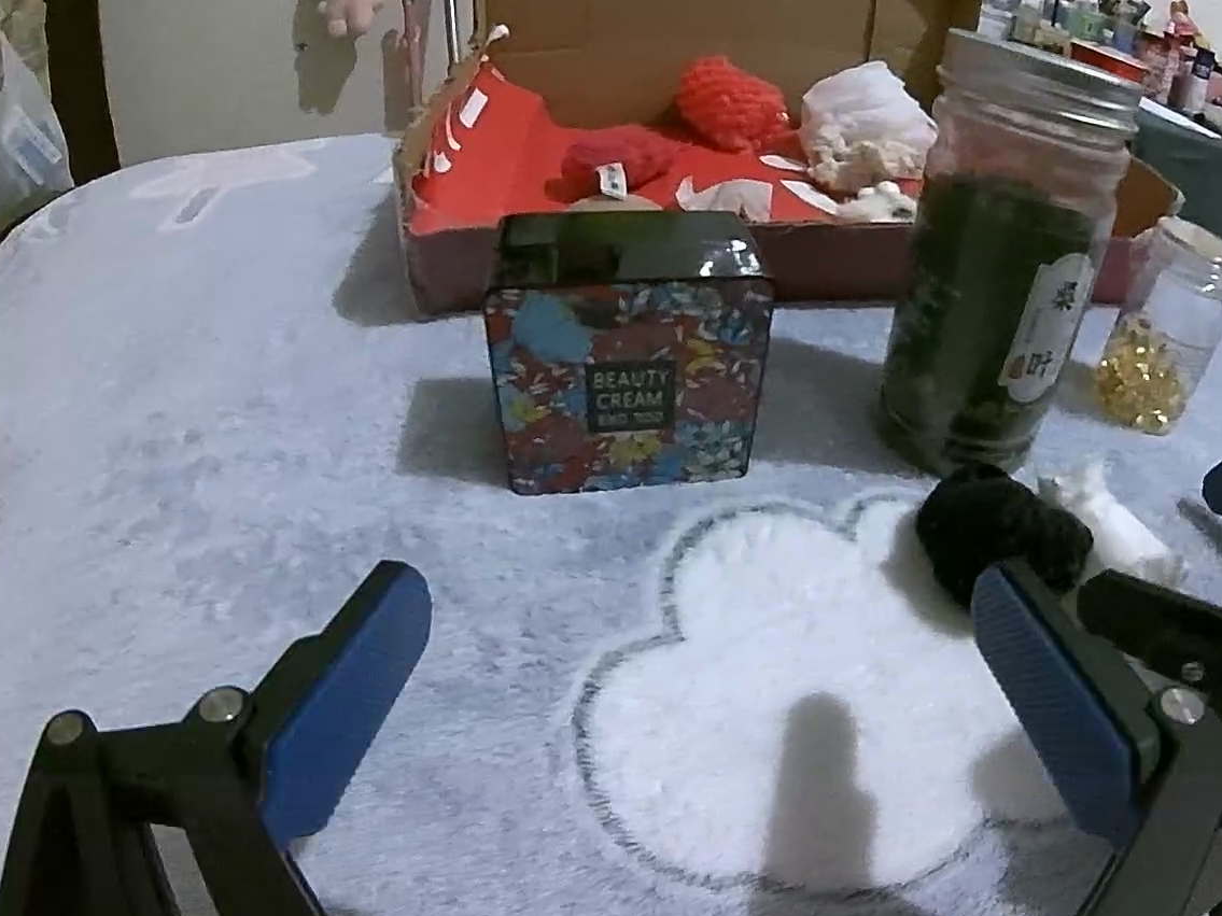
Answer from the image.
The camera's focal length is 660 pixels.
Toward the fluffy pale-blue table cover at (160, 384): must the Beauty Cream tin at (629, 363) shift left or right in the frame? Return JSON.

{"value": "left"}

Would the robot find the Beauty Cream tin at (629, 363) narrow enough for its fingers, which open to 4 inches? Return JSON.

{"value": true}

